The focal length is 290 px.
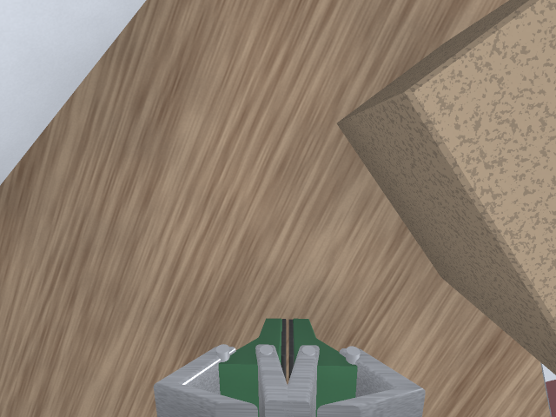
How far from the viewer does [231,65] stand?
0.362 ft

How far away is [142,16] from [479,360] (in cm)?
19.9

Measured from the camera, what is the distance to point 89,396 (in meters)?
0.144

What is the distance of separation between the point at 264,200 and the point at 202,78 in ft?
0.171

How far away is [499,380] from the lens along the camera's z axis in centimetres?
13.5

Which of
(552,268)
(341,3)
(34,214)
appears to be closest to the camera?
(552,268)

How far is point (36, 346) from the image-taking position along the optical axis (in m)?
0.138

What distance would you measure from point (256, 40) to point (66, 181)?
0.312 ft

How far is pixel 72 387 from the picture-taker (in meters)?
0.143

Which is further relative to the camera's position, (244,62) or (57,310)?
(57,310)

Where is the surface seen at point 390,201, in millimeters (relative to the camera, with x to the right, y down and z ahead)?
(45, -3, 117)

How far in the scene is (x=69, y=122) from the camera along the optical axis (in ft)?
0.382

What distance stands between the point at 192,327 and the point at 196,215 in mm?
52

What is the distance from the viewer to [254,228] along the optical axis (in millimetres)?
123

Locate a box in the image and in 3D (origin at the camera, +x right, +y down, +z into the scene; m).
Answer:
[478,165], at (0.033, -0.007, 0.049)

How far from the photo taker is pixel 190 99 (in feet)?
0.372

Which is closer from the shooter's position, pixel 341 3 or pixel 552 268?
pixel 552 268

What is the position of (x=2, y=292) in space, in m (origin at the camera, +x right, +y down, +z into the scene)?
(-0.125, 0.038, 0.133)
